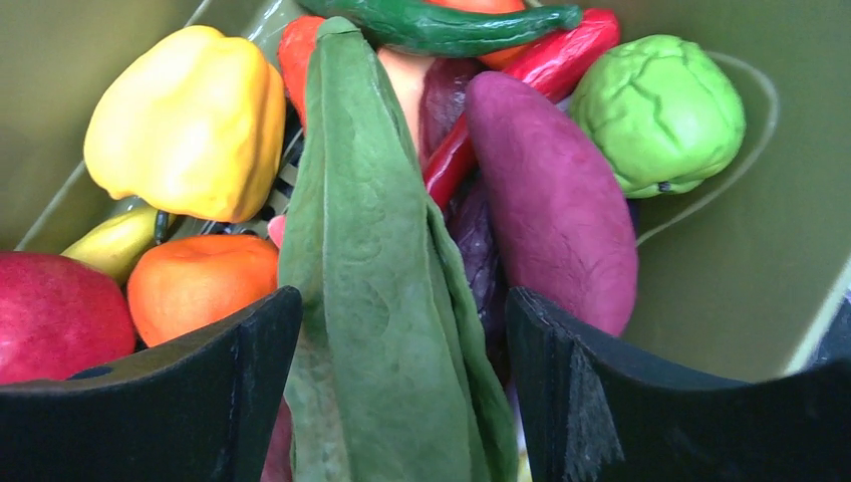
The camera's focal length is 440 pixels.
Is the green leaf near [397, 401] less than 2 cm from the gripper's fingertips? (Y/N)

N

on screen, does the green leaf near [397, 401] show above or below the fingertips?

below

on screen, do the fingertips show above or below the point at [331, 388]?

above

